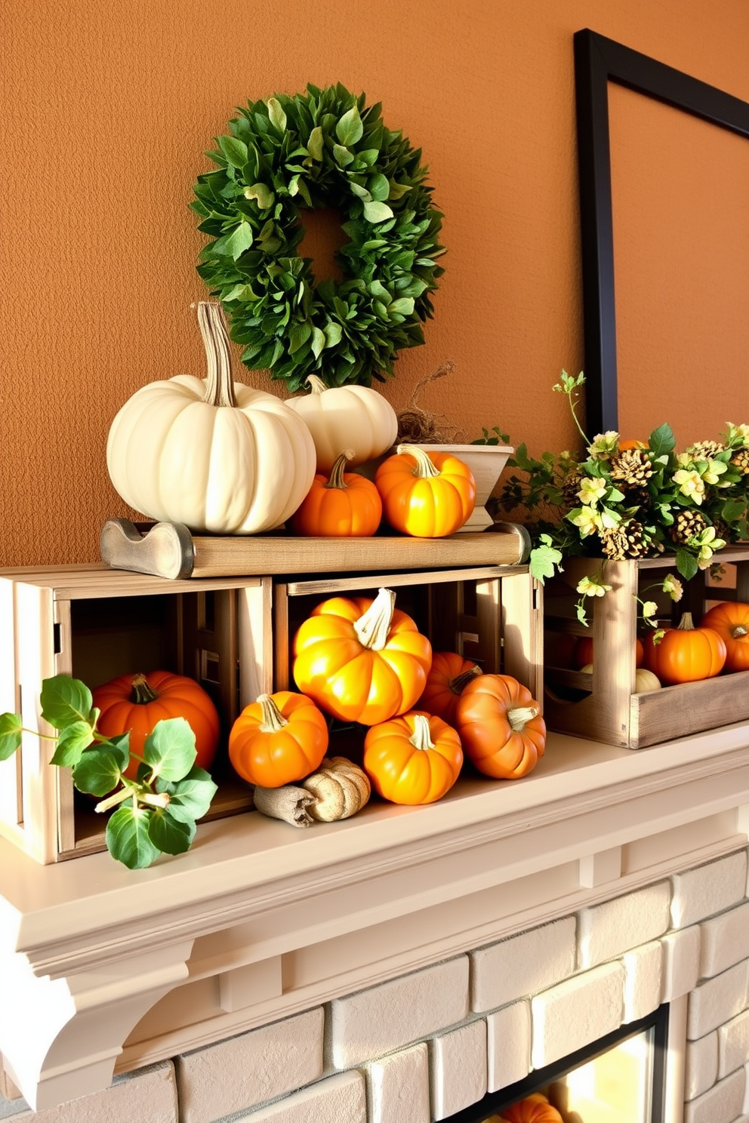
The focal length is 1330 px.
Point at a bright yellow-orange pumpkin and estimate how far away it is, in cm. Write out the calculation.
Position in the image: (362, 658)
Edges: (294, 637), (426, 678)
Size in the image = √((426 - 294)² + (678 - 637)²) = 138 px
True size ≈ 16.8 cm
Depth = focal length · true size / size in the image = 1330 · 16.8 / 138 = 161.9 cm
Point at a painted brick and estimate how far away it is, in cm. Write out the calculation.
Position in the image: (398, 1012)
Edges: (330, 1044), (467, 979)
Size in the image = √((467 - 330)² + (1044 - 979)²) = 152 px
True size ≈ 20.0 cm
Depth = focal length · true size / size in the image = 1330 · 20.0 / 152 = 175.0 cm
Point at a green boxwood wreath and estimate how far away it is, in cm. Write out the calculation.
Position in the image: (273, 230)
Edges: (295, 96), (343, 383)
Size in the image = √((343 - 295)² + (383 - 96)²) = 291 px
True size ≈ 42.4 cm
Depth = focal length · true size / size in the image = 1330 · 42.4 / 291 = 193.8 cm
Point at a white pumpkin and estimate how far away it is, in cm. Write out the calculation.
Position in the image: (210, 447)
Edges: (122, 409), (306, 490)
Size in the image = √((306 - 122)² + (490 - 409)²) = 201 px
True size ≈ 23.9 cm
Depth = focal length · true size / size in the image = 1330 · 23.9 / 201 = 158.1 cm
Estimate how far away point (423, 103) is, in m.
2.207
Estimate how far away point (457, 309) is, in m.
2.267
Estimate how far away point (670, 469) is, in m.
1.978
